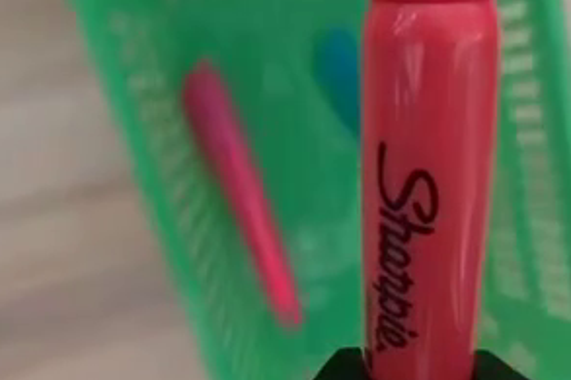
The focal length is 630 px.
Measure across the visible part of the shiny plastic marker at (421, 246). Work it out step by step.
Physical span ≈ 1.7 cm
Opposite edges: (363, 246), (484, 246)
Span in pixels = 484 − 363 = 121 px
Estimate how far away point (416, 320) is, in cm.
8.9
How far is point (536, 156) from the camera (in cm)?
18.7
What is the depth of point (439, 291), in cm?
8.7
